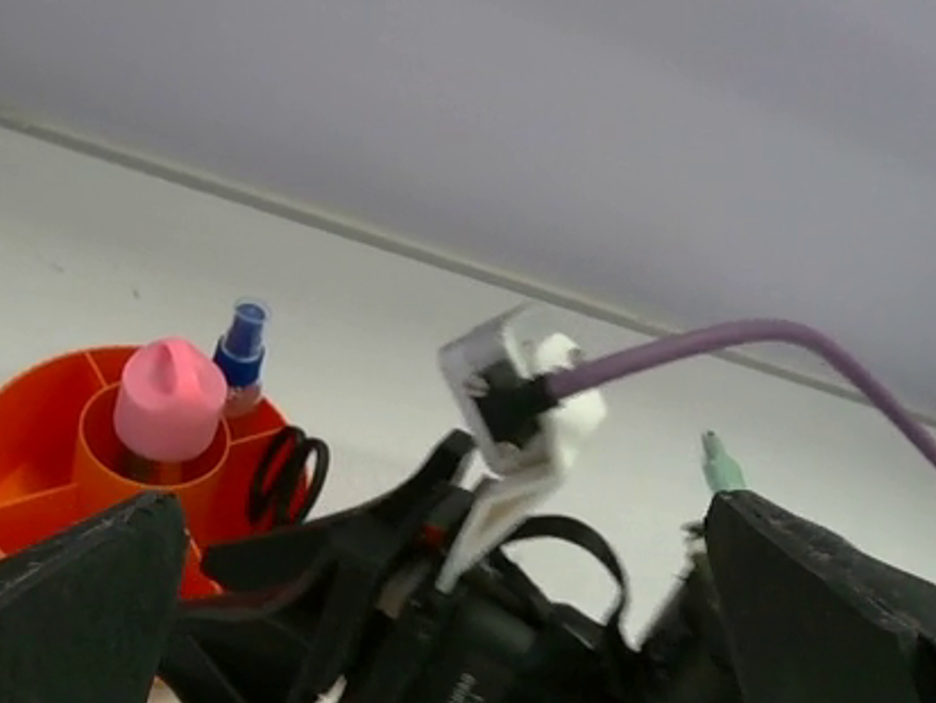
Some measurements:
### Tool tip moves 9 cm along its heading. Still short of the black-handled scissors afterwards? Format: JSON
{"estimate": true}

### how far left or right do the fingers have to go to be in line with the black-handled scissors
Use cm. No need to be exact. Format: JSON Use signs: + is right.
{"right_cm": -8}

